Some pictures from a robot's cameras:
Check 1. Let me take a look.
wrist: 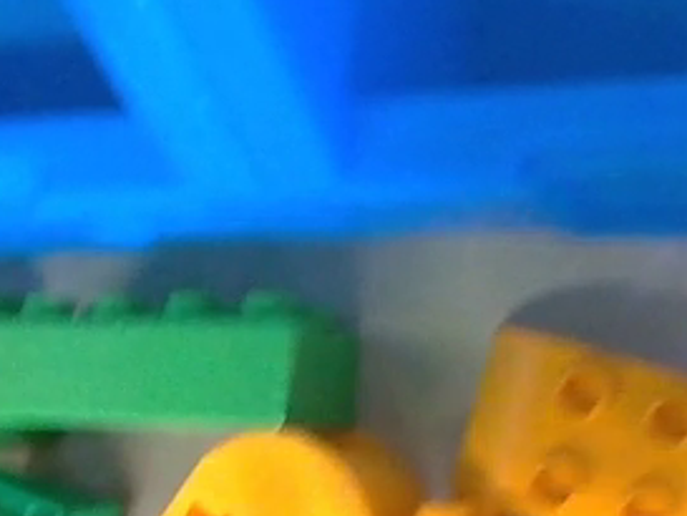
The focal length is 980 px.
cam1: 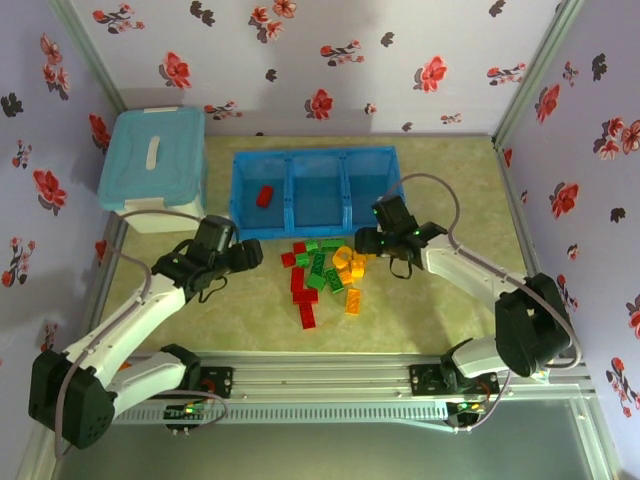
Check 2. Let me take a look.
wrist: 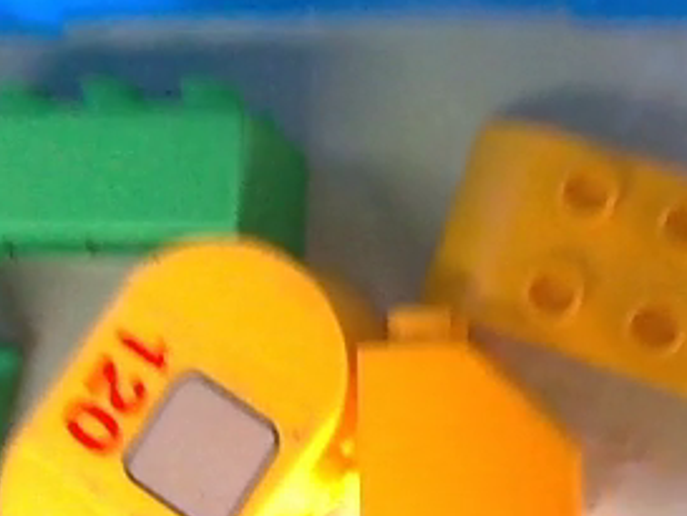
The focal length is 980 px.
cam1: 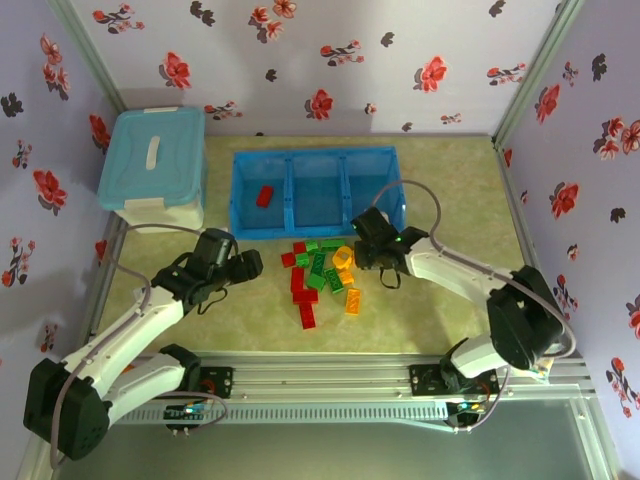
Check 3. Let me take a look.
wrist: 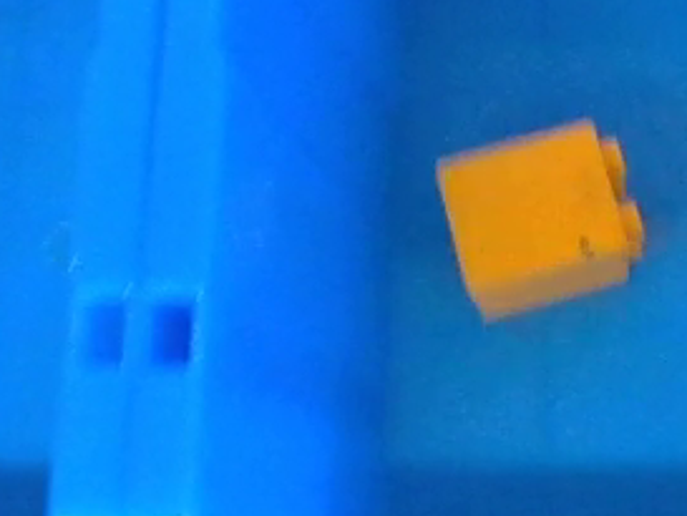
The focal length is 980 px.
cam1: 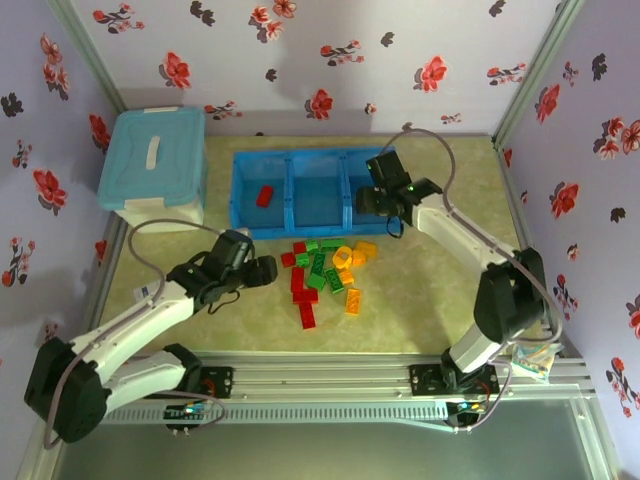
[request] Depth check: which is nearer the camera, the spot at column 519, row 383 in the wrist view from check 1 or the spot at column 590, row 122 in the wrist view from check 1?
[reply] The spot at column 590, row 122 in the wrist view from check 1.
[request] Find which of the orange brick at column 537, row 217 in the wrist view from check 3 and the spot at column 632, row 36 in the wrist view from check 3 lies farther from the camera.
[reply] The spot at column 632, row 36 in the wrist view from check 3.
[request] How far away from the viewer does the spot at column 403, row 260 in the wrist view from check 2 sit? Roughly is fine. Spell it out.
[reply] Seventeen centimetres.
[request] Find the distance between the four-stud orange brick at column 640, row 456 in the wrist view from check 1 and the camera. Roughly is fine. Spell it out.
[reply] Sixteen centimetres.
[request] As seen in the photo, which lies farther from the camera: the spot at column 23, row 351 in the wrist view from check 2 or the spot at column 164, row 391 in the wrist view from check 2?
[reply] The spot at column 23, row 351 in the wrist view from check 2.
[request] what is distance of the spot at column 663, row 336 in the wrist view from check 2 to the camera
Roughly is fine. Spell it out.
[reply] Fourteen centimetres.
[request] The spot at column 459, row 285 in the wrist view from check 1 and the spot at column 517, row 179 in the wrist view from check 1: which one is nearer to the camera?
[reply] The spot at column 517, row 179 in the wrist view from check 1.
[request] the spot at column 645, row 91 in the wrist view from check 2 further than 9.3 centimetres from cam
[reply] Yes.
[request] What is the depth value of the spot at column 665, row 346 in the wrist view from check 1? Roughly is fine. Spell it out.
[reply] Eighteen centimetres.
